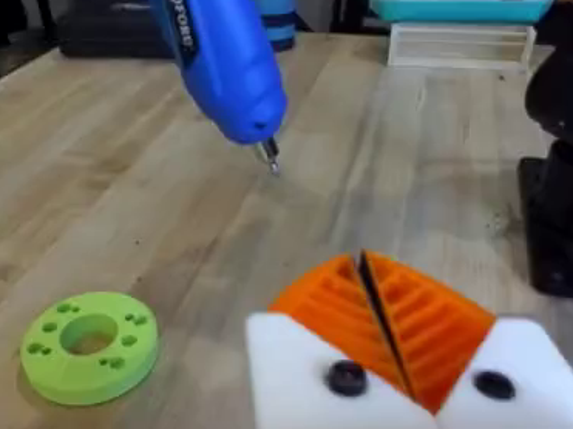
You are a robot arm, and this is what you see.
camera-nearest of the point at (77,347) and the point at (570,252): point at (77,347)
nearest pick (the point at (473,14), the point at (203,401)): point at (203,401)
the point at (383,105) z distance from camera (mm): 717
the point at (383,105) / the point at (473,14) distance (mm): 189
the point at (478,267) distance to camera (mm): 455
